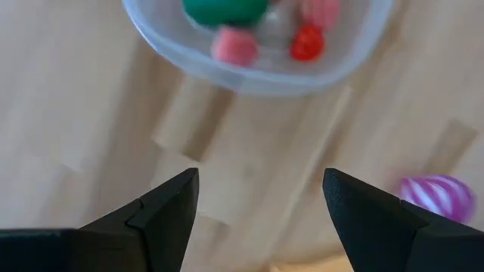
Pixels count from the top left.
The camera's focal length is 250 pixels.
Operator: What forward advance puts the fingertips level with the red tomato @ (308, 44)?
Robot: 3.8 in
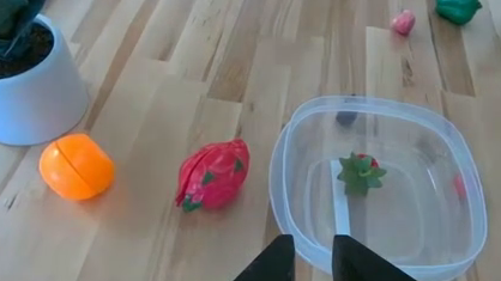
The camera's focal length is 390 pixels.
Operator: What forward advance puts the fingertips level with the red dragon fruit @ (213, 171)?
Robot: 7.5 in
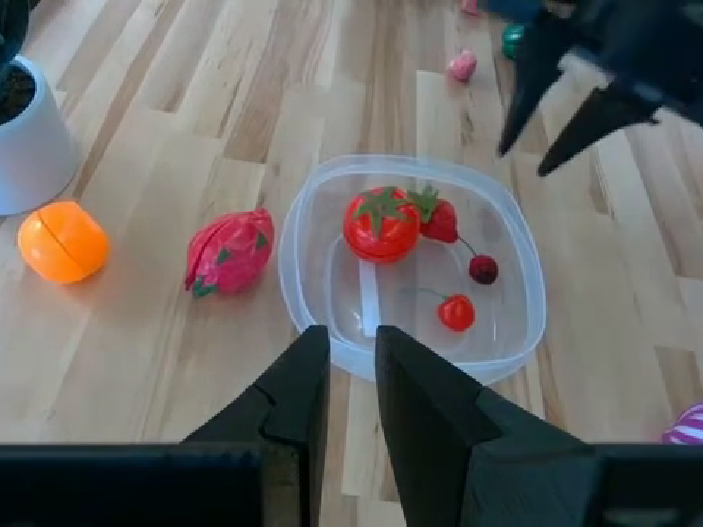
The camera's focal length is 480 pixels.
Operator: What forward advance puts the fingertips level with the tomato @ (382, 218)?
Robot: 9.1 in
